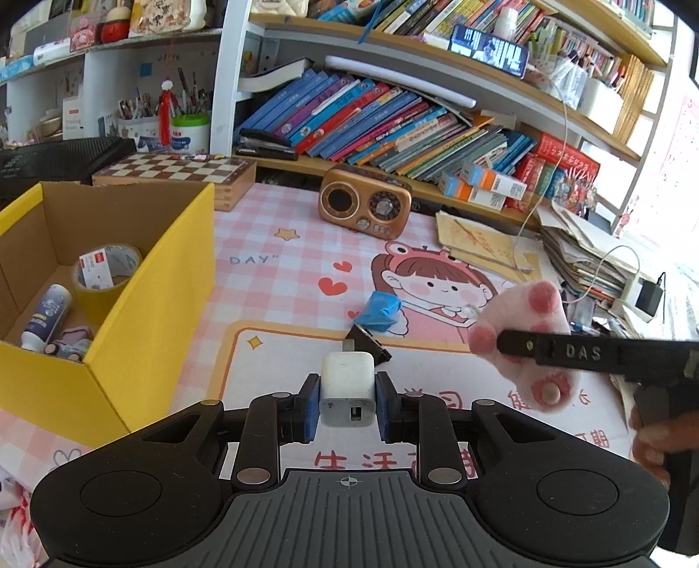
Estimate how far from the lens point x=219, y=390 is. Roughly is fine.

Maybe 24cm.

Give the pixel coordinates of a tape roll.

x=107, y=267

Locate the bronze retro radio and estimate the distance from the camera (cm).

x=365, y=206, 46cm

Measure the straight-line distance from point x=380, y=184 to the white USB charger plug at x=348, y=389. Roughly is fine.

roughly 37cm

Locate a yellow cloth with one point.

The camera can't see the yellow cloth from here.

